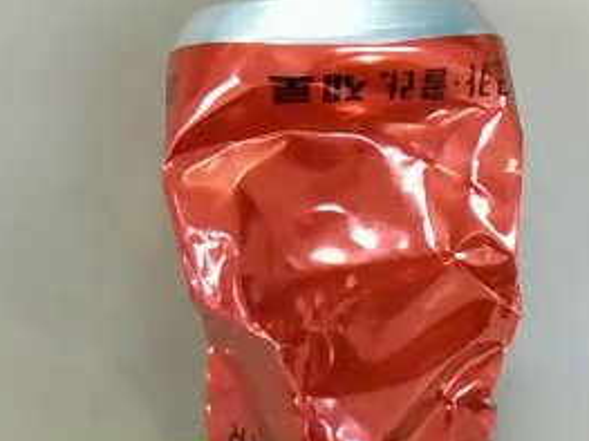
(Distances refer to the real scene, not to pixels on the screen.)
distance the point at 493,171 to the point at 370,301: 3 centimeters.
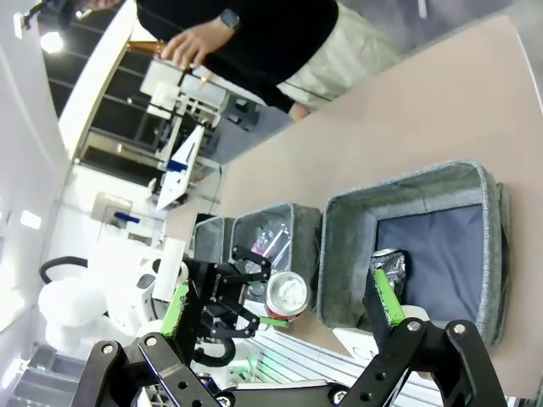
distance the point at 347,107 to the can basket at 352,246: 36 centimeters.
